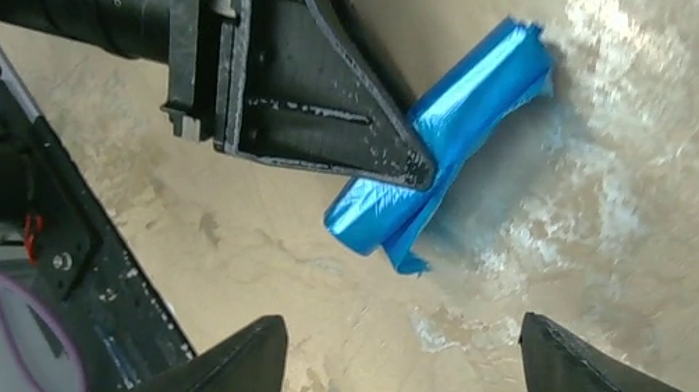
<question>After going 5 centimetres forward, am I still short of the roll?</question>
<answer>yes</answer>
